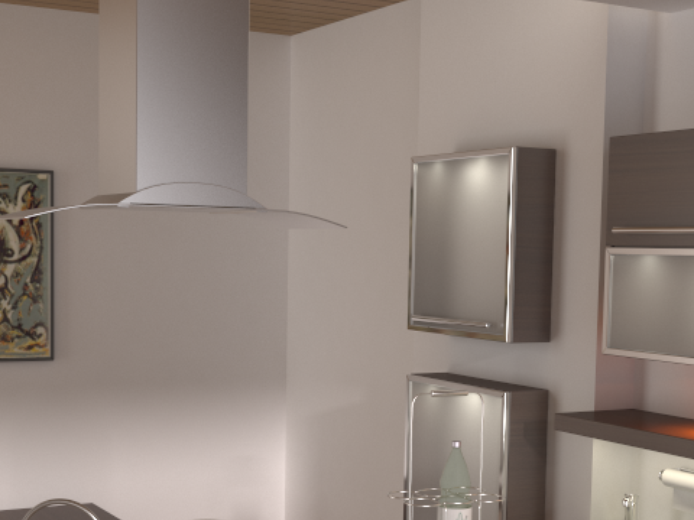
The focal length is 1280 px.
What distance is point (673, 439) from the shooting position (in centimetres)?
328

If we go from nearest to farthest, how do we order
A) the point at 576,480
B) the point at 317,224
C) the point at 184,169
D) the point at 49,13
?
the point at 184,169, the point at 317,224, the point at 576,480, the point at 49,13

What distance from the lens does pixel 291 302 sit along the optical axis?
5.98 metres

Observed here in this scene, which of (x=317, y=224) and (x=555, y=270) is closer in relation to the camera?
(x=317, y=224)

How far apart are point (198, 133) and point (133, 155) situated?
0.48 ft

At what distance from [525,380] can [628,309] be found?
0.74 meters

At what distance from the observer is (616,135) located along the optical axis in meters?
3.82

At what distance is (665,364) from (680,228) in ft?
2.18

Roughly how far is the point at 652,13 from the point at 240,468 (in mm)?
3023

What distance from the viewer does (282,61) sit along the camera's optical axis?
5987mm

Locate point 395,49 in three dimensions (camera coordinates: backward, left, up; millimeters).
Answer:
(-5168, -194, 831)

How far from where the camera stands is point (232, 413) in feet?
19.3

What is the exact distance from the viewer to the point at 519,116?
4.16 meters

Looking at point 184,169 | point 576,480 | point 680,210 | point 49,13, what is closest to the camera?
point 184,169

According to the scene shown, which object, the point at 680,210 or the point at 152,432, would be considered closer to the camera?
the point at 680,210

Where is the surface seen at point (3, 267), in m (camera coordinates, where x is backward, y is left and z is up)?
(-5.38, 1.42, -0.04)

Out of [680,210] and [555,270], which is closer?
[680,210]

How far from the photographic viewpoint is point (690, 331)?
323 cm

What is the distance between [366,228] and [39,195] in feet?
4.51

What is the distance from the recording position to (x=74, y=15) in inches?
218

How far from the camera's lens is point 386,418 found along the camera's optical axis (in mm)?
5188

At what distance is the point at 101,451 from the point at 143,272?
81 centimetres

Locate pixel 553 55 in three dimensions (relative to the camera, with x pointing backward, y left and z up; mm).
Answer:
(-4018, -640, 631)
